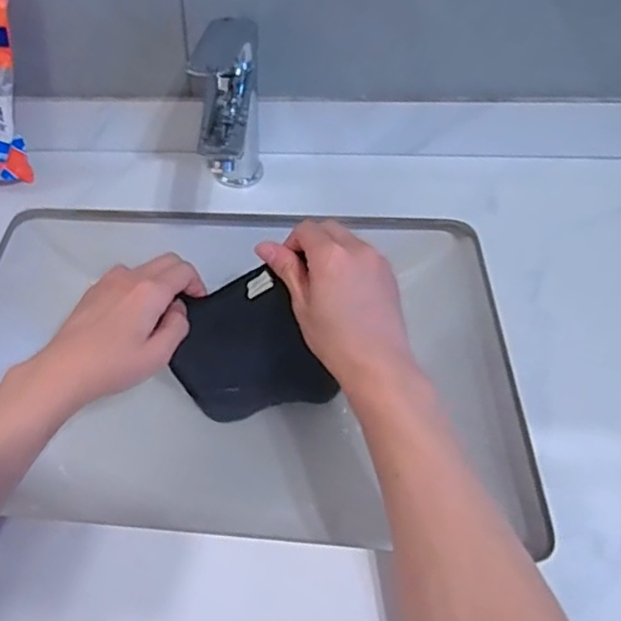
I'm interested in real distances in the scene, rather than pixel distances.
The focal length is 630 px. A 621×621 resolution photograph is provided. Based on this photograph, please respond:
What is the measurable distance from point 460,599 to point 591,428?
0.611 ft

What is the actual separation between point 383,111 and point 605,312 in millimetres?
268

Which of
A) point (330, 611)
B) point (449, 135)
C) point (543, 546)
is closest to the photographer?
point (330, 611)

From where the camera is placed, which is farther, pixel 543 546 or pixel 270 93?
pixel 270 93

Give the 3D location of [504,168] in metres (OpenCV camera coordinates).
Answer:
(0.185, -0.141, 0.647)

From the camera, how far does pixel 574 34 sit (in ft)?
1.924

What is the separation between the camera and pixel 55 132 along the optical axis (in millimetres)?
625

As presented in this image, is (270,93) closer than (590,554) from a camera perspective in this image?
No

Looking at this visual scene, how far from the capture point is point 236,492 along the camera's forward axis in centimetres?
54.3

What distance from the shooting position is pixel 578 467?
0.460 meters

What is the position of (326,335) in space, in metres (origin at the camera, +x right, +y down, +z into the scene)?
(0.009, 0.016, 0.441)

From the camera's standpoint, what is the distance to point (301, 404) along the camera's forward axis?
0.604 m

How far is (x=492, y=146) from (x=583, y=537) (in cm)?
37.7

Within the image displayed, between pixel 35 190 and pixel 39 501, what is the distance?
30.6 cm

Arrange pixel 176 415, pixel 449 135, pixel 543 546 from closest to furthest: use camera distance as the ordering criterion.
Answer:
pixel 543 546
pixel 176 415
pixel 449 135

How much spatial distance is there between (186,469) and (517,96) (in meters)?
0.465

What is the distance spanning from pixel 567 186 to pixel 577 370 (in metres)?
0.205

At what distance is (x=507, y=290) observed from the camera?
1.814ft

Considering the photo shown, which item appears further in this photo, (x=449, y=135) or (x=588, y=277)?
(x=449, y=135)

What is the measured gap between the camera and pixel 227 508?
0.533 m

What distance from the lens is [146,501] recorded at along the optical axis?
52.8 centimetres

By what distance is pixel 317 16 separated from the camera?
55.0cm

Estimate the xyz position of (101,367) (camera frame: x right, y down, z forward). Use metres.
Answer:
(-0.145, 0.039, 0.419)
